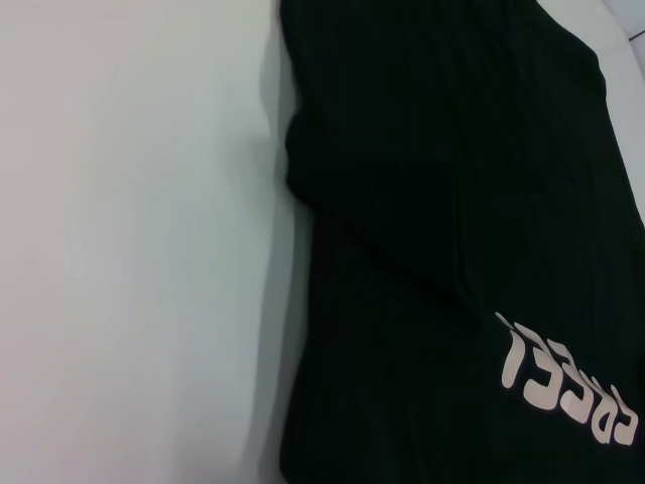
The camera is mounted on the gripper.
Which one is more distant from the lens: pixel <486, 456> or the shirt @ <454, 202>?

pixel <486, 456>

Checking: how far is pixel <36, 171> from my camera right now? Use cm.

approximately 18.4 centimeters

